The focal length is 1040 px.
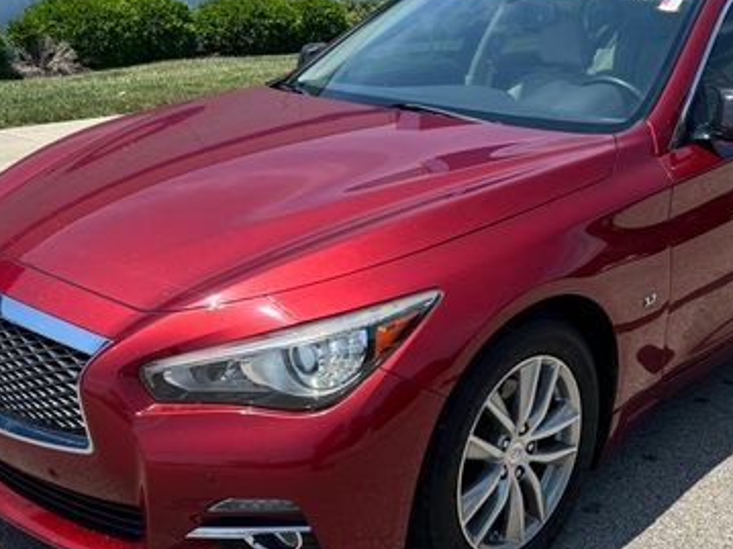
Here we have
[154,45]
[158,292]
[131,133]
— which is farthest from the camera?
[154,45]

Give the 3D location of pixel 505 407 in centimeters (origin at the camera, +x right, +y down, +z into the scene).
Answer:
(37, 36, 279)

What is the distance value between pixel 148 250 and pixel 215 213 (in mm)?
229

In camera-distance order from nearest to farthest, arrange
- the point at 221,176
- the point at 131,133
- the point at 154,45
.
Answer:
1. the point at 221,176
2. the point at 131,133
3. the point at 154,45

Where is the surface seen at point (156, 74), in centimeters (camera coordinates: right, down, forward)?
(-270, -259, 1374)

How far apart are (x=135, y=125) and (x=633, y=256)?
1.92 metres

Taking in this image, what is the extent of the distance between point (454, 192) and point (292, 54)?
14610 mm

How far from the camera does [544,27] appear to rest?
3.86 meters

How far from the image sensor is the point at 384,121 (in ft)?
11.6

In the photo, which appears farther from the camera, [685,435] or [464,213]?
[685,435]

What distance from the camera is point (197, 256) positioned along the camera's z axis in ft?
8.51

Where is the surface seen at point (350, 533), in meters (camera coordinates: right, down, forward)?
(-0.04, 0.61, 2.48)

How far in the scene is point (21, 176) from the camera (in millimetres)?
3474

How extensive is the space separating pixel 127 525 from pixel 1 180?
146 centimetres

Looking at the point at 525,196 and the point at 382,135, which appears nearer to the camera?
the point at 525,196

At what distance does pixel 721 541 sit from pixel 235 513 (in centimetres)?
160

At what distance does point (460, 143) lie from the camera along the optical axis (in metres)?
3.21

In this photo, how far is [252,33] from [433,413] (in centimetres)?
1492

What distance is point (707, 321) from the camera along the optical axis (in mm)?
3525

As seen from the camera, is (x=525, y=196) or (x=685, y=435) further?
(x=685, y=435)

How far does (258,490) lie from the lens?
239 cm

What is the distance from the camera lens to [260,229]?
267 centimetres

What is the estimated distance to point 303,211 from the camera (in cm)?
274
